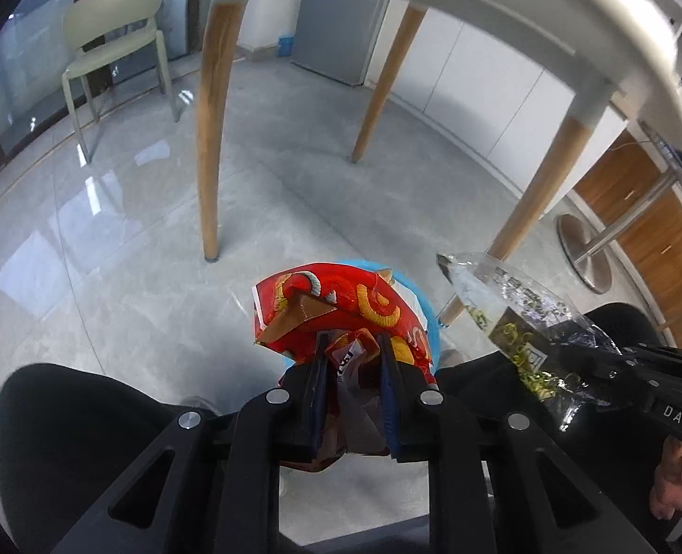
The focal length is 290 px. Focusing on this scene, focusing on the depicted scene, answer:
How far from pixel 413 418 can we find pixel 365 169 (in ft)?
3.138

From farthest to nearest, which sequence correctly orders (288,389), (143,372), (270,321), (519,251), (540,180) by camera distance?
(519,251) → (143,372) → (540,180) → (270,321) → (288,389)

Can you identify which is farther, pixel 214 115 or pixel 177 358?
pixel 177 358

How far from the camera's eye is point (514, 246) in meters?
0.422

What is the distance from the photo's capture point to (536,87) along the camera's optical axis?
27.75 inches

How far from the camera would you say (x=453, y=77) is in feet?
3.030

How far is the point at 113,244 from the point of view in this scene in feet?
2.063

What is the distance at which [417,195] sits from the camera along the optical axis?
92.4cm

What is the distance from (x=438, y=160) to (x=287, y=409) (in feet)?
3.887

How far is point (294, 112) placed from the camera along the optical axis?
3.419 feet

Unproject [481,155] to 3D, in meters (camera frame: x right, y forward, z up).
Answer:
(0.617, 1.083, 0.536)

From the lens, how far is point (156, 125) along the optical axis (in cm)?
88.6

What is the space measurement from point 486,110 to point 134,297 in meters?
1.371

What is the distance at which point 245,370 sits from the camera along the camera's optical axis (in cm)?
56.9

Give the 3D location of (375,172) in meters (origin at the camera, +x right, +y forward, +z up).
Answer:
(0.116, 0.940, 0.360)

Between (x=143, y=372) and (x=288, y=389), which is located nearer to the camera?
(x=288, y=389)

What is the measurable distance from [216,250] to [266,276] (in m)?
0.137

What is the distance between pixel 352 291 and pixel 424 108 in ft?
4.387

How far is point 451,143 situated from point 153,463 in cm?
140.9

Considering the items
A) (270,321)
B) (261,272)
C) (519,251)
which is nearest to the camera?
(270,321)

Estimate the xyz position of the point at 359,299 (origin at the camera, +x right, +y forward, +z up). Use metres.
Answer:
(0.007, 0.115, -0.009)

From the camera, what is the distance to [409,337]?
11.7 centimetres
